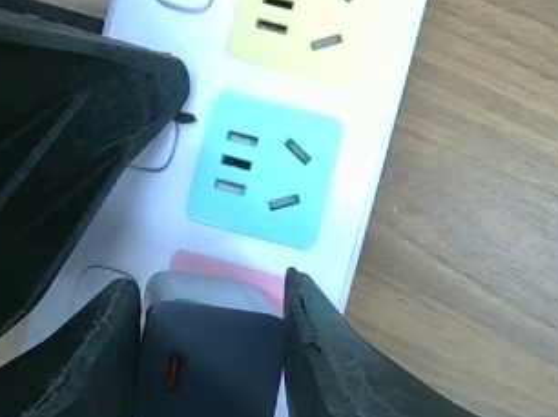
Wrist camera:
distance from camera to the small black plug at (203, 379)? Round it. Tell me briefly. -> The small black plug at (203, 379) sits about 14 cm away.
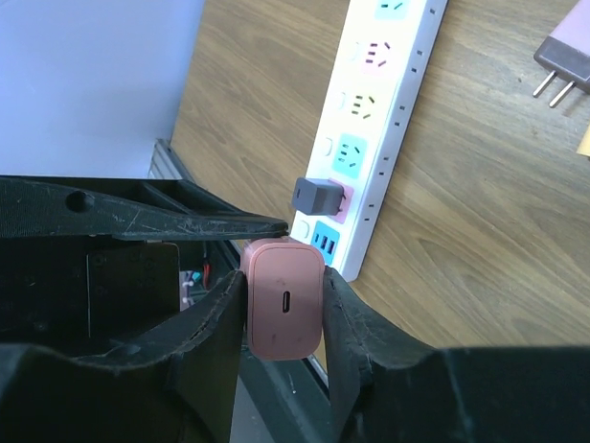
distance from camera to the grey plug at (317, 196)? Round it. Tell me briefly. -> The grey plug at (317, 196) sits about 32 cm away.
